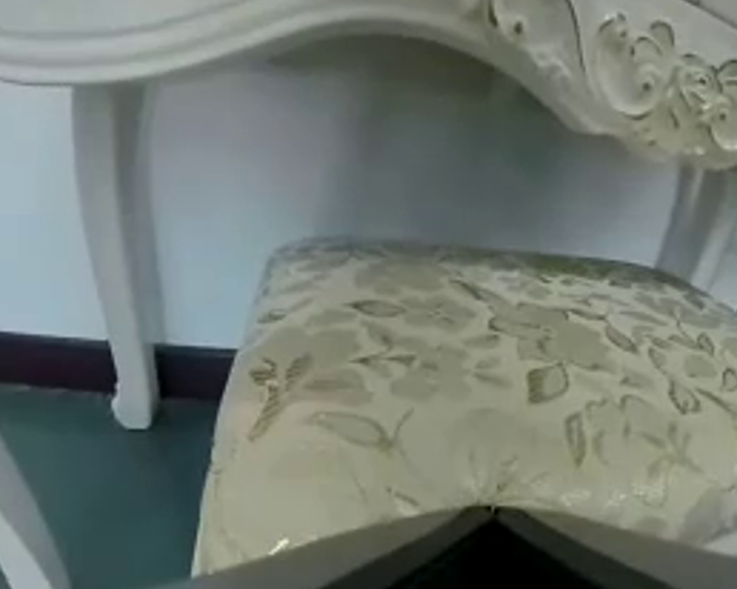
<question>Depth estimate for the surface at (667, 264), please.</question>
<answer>27.7in</answer>
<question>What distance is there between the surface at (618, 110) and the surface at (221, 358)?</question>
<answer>28.3in</answer>
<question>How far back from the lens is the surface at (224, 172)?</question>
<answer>24.6in</answer>
